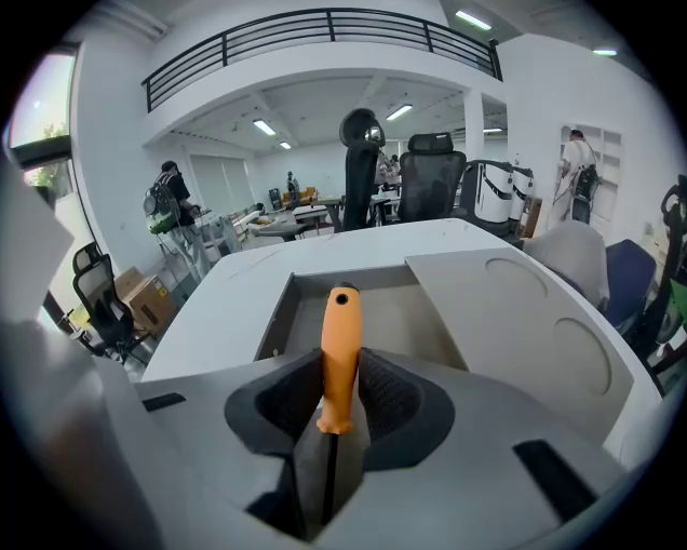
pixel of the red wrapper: red wrapper not found
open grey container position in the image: (311, 312)
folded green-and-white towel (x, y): not in this picture
